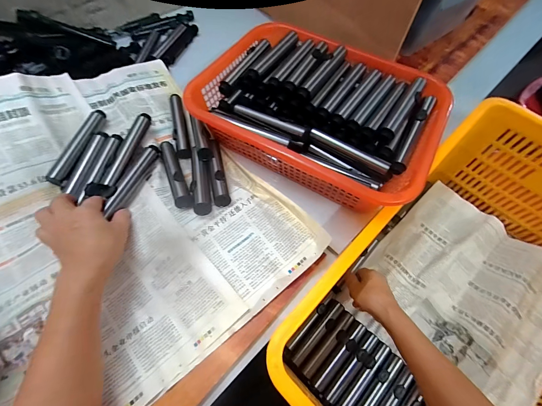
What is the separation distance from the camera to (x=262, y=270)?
38.7cm

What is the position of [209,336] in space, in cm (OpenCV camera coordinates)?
(-8.1, 17.6, 35.1)

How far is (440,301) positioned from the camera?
0.545m

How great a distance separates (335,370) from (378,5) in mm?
654

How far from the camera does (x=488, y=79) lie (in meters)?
1.148

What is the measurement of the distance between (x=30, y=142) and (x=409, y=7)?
64.0 cm

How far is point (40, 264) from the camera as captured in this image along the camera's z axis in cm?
37.1

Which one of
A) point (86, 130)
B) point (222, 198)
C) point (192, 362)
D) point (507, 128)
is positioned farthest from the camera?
point (507, 128)

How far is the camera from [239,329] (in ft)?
1.159

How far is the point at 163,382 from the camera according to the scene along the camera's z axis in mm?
325

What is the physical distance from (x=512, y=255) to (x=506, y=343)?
19.1cm

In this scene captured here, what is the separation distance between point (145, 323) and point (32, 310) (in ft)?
0.457

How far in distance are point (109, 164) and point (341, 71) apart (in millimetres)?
442

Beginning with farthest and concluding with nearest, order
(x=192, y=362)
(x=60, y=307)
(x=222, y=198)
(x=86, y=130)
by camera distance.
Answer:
1. (x=86, y=130)
2. (x=222, y=198)
3. (x=192, y=362)
4. (x=60, y=307)

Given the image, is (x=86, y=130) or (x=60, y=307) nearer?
(x=60, y=307)

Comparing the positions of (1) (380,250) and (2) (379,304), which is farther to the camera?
(1) (380,250)

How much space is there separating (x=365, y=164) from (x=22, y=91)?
58.3 cm

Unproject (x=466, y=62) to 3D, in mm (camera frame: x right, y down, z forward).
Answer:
(482, -347, 656)

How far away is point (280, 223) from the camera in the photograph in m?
0.404

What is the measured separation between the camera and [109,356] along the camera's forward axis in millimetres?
332

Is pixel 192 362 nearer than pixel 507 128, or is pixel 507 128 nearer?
pixel 192 362

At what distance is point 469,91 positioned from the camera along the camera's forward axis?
1.253 meters

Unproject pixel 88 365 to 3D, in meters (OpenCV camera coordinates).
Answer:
(-0.184, 0.164, 0.268)
